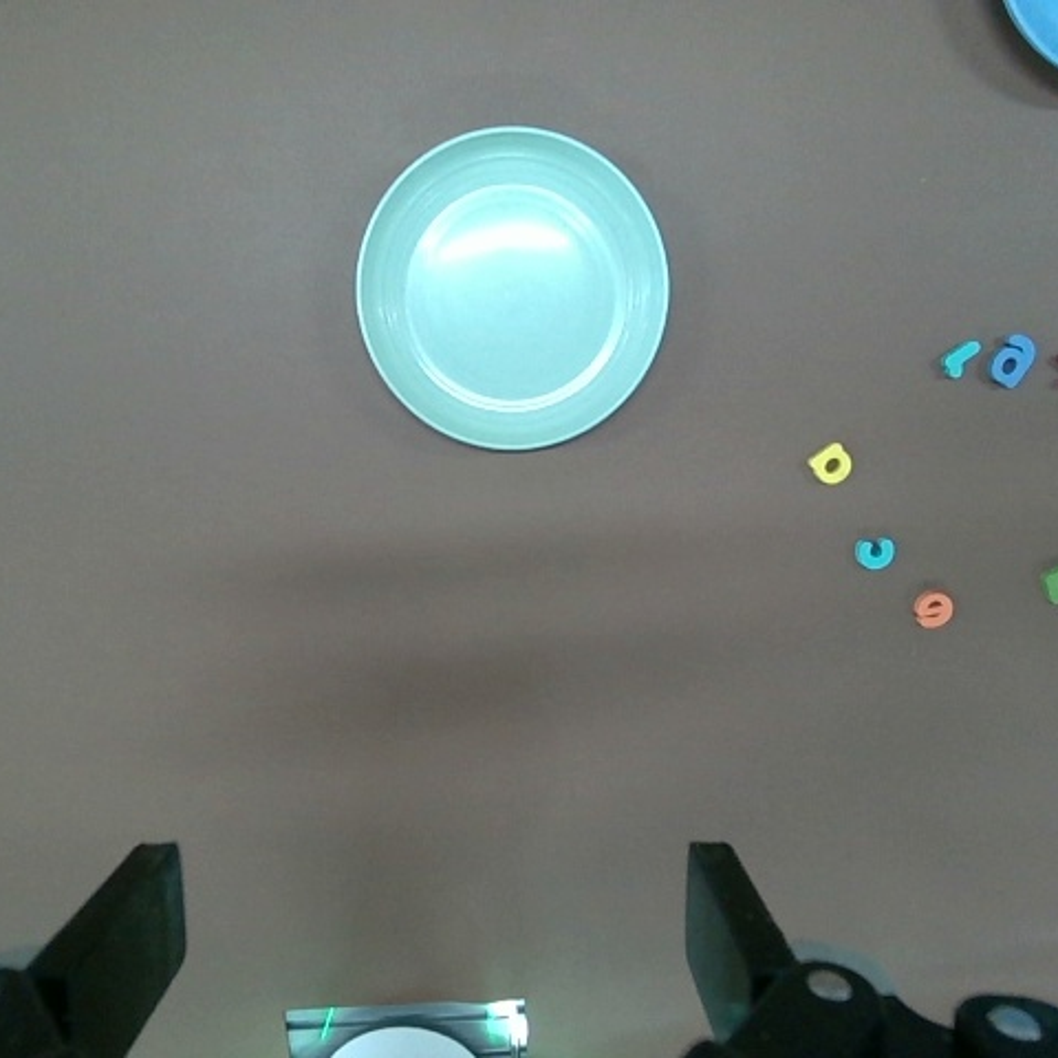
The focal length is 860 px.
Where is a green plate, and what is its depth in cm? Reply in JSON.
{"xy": [512, 287], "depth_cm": 55.6}
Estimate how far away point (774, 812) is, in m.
0.651
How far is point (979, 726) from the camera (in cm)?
63.9
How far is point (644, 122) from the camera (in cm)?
54.2
